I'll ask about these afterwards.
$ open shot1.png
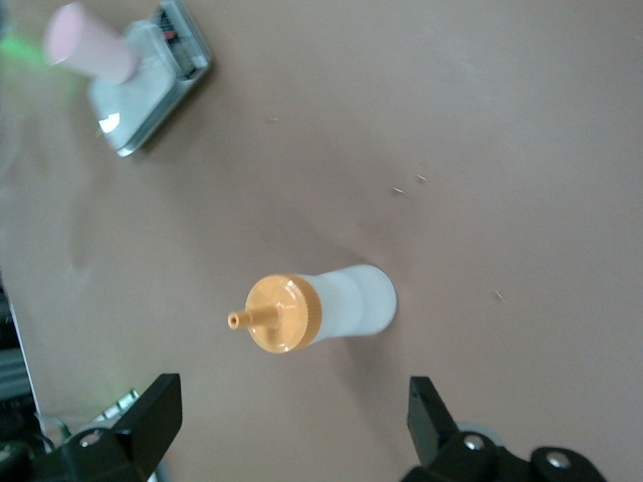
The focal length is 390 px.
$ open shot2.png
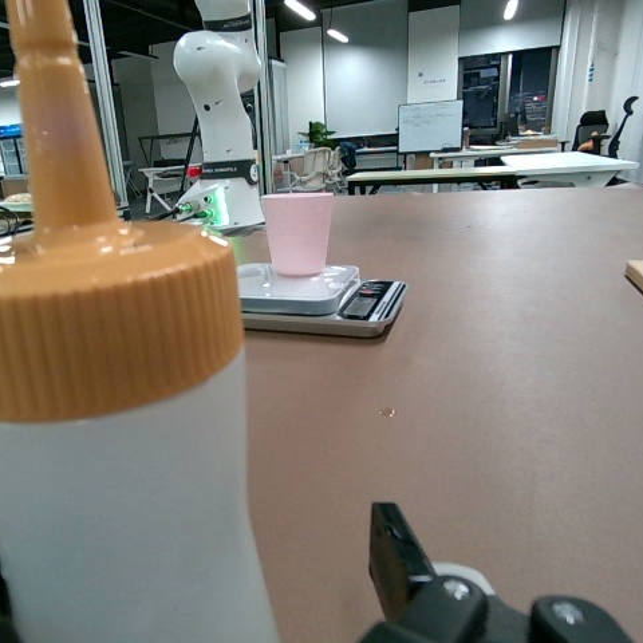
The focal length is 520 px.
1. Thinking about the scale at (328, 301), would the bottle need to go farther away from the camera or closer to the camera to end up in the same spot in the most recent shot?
farther
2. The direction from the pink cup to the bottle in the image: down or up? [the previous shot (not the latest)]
down
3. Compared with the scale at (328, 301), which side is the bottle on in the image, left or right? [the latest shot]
left
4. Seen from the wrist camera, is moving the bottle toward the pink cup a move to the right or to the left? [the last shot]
right
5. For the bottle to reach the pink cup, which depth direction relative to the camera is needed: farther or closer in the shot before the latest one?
farther
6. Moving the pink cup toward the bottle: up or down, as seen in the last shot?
down
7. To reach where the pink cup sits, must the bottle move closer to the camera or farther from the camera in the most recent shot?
farther
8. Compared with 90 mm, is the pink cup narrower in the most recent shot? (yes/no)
yes
